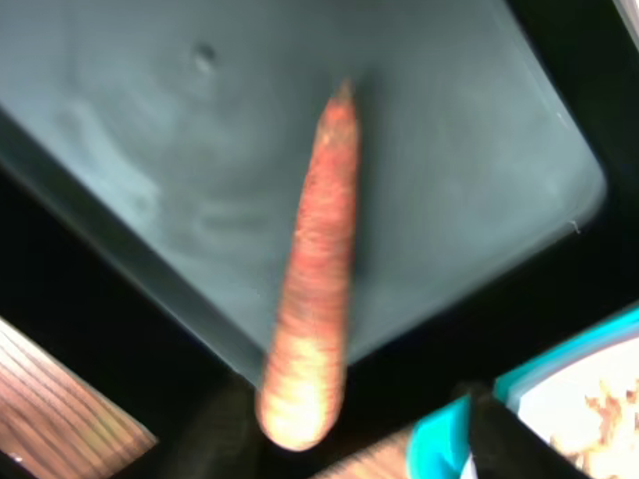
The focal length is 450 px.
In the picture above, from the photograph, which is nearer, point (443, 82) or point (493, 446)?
point (493, 446)

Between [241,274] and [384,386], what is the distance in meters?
0.07

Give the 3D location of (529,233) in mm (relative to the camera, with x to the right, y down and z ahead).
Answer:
(79, -2, 162)

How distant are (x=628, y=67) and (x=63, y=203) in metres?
0.19

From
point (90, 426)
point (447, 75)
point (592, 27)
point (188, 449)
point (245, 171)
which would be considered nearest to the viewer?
point (188, 449)

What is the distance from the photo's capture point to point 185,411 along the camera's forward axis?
18.1 centimetres

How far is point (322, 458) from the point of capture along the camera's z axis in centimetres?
17.1

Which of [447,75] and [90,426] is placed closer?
[447,75]

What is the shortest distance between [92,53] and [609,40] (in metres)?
0.16

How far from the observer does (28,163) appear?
169 millimetres

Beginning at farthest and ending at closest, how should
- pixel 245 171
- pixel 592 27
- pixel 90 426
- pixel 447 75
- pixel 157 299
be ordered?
pixel 90 426 → pixel 157 299 → pixel 245 171 → pixel 447 75 → pixel 592 27

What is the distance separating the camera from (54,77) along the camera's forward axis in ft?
0.51

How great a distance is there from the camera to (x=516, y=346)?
146mm

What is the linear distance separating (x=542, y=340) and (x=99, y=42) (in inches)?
6.74

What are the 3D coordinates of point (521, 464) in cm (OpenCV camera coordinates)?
(2.7, 3.0, 5.8)

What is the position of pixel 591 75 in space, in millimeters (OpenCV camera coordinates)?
(83, -50, 130)

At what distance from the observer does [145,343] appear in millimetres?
186

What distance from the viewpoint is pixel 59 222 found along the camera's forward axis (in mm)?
177

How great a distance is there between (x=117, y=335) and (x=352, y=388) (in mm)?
95

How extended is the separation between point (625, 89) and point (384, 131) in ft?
0.24

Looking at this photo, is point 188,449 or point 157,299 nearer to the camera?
point 188,449

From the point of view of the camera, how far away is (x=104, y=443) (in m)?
0.23

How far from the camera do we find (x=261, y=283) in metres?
0.18
